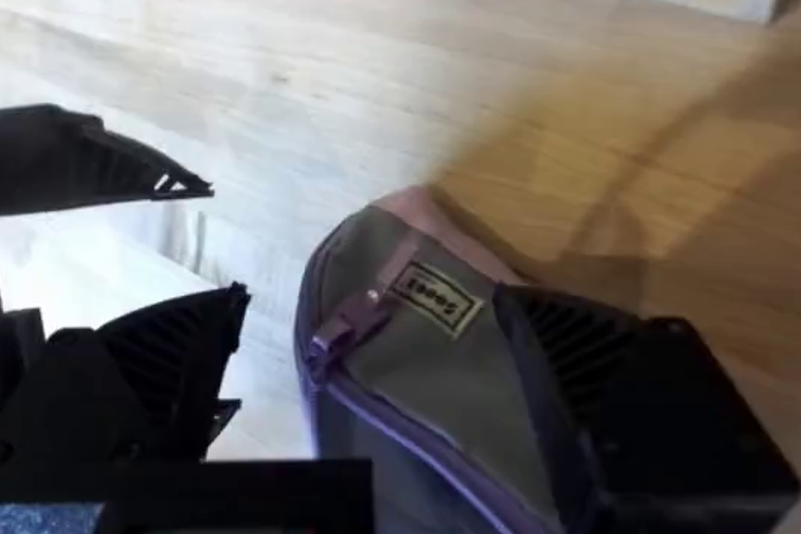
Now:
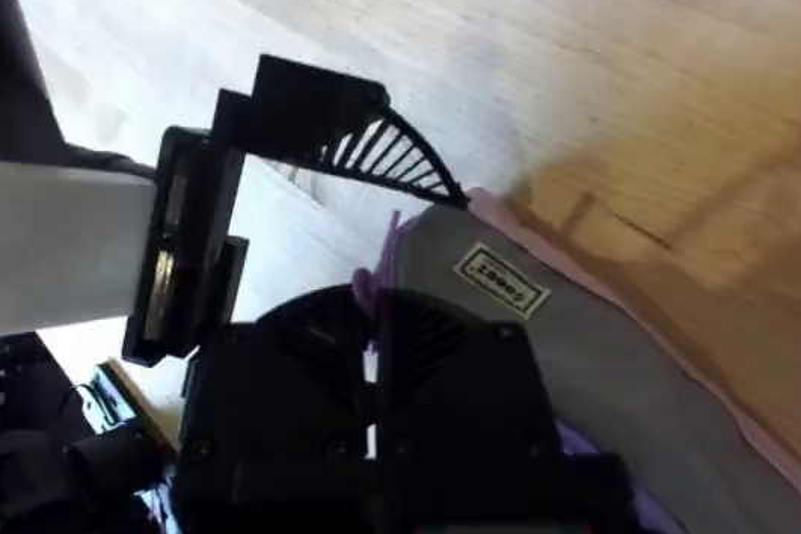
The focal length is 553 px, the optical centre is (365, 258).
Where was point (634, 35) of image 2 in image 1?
[463, 90]
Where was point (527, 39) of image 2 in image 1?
[373, 108]
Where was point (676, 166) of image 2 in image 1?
[527, 206]
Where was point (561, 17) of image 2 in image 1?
[398, 83]
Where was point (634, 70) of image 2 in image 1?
[470, 121]
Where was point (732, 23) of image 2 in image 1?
[542, 66]
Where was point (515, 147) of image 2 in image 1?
hidden
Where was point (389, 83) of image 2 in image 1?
[264, 167]
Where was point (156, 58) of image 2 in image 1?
hidden
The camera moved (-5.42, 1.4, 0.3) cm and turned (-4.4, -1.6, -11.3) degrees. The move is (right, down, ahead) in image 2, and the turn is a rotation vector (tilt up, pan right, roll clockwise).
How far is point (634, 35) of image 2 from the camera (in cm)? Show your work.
In image 1: (463, 90)
Lens distortion: small
Without the rotation = (463, 90) rotated by (4.4, 1.6, 11.3) degrees = (518, 66)
Shift in x = 518 - 634 = -116 px
Pixels from centre = 518 - 365 = 153 px
Depth = (focal length * move right - pixels from centre * move ahead) / shift = (553 * (-5.42) - 153 * 0.3) / (-116) = (-2997.26 - 45.9) / (-116) = -3043.16 / (-116) = 26.2 cm
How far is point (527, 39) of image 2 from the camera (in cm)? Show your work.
In image 1: (373, 108)
Lens distortion: small
Without the rotation = (373, 108) rotated by (4.4, 1.6, 11.3) degrees = (423, 68)
Shift in x = 423 - 527 = -104 px
Pixels from centre = 423 - 365 = 58 px
Depth = (focal length * move right - pixels from centre * move ahead) / shift = (553 * (-5.42) - 58 * 0.3) / (-104) = (-2997.26 - 17.4) / (-104) = -3014.66 / (-104) = 29.0 cm
